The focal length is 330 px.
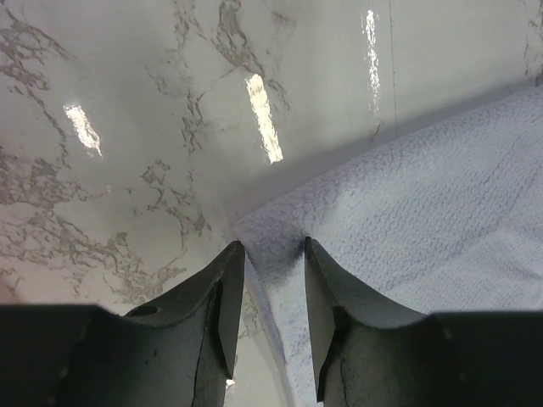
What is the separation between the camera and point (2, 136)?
0.386 ft

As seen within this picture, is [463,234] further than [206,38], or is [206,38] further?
[463,234]

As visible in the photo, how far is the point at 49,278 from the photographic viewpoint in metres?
0.146

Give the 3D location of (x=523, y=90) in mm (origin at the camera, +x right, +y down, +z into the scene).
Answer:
(142, -66, 190)

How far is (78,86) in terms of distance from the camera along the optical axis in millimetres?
119

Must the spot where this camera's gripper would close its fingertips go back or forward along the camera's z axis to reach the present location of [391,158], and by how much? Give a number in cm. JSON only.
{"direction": "forward", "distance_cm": 2.0}

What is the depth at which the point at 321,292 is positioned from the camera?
0.094 metres

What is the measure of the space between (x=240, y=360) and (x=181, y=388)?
16.2 centimetres

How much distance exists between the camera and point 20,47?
109mm

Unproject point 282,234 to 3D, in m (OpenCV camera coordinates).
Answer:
(0.003, 0.014, 0.161)

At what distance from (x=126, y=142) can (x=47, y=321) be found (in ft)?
0.366

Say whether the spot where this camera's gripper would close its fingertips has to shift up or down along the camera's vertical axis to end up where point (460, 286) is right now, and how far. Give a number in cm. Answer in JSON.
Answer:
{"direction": "down", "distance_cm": 4.1}

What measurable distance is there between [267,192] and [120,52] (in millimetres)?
84

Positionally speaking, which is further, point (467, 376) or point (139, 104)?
point (139, 104)

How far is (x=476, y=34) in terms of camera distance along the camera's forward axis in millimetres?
164

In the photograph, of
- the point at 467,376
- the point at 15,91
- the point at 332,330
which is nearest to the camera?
the point at 467,376

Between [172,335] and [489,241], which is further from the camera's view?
[489,241]

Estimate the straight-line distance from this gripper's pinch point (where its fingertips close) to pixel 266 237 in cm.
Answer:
1.0

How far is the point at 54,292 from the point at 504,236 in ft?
0.895

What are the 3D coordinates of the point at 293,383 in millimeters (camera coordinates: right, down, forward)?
(12, 127, 235)

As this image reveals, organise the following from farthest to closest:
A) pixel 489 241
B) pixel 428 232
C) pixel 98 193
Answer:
1. pixel 489 241
2. pixel 428 232
3. pixel 98 193

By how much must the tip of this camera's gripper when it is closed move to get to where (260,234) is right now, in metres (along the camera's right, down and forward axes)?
(-0.006, -0.005, 0.008)

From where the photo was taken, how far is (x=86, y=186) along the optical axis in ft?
0.441

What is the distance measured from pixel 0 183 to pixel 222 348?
0.351ft

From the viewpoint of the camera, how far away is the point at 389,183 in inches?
6.85

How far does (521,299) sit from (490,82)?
19.7 cm

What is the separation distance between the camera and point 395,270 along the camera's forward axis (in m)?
0.208
